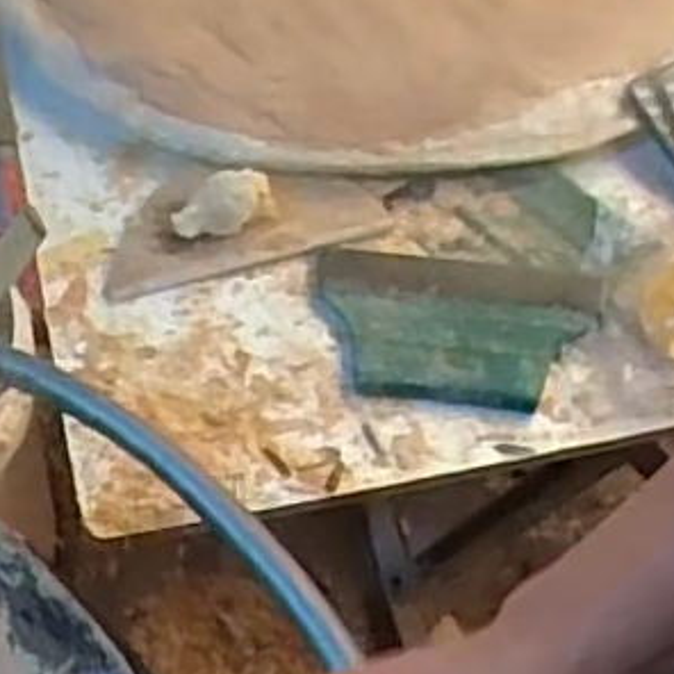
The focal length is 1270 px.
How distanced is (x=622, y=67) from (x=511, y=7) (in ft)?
0.35

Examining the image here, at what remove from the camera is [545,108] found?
1012mm

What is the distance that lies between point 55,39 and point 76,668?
0.63 m

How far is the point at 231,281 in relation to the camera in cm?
93.9

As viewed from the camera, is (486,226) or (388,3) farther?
(388,3)

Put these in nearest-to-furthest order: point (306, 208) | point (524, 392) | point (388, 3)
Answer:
point (524, 392) < point (306, 208) < point (388, 3)

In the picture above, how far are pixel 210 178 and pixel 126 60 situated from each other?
5.66 inches

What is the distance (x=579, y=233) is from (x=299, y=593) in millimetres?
464

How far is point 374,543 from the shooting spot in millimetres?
1486

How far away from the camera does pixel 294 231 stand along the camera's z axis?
96.0cm

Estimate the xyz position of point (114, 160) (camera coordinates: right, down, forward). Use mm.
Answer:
(-176, -140, 993)

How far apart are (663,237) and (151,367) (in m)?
0.38

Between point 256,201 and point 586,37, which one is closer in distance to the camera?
point 256,201

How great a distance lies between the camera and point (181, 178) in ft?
3.15

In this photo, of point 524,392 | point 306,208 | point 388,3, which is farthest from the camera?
point 388,3

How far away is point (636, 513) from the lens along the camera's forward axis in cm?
50.8

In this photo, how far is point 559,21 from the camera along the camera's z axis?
105.6 cm

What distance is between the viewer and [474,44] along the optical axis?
103.9 cm

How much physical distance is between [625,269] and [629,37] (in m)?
0.23

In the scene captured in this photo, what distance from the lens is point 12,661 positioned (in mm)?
553

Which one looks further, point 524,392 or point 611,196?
point 611,196

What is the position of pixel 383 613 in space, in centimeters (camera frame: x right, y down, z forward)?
(5.2, 32.2, 150.9)

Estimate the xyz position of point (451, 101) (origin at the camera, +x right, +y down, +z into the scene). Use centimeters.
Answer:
(8.9, -18.5, 101.0)
